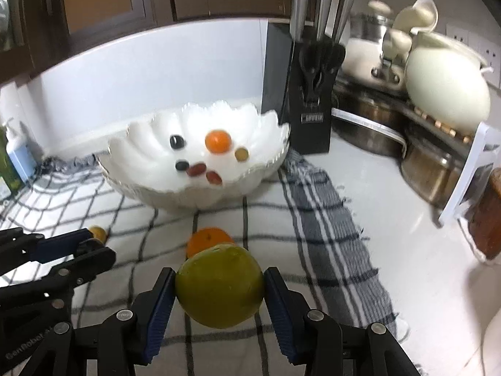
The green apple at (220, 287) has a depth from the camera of 10 cm.
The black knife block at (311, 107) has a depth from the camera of 31 cm.
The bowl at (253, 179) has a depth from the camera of 24 cm.
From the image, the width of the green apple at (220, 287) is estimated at 4 cm.
